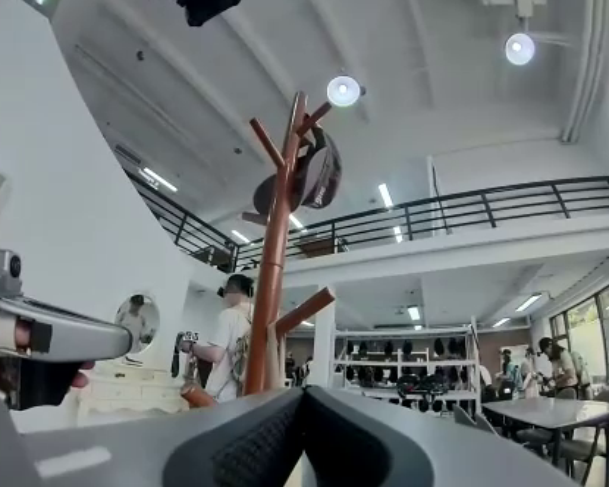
The point at (369, 277) lies at roughly 3.2 metres from the camera.
The point at (427, 121) lies at roughly 3.9 metres from the camera.
The point at (410, 285) lies at roughly 3.2 metres from the camera.
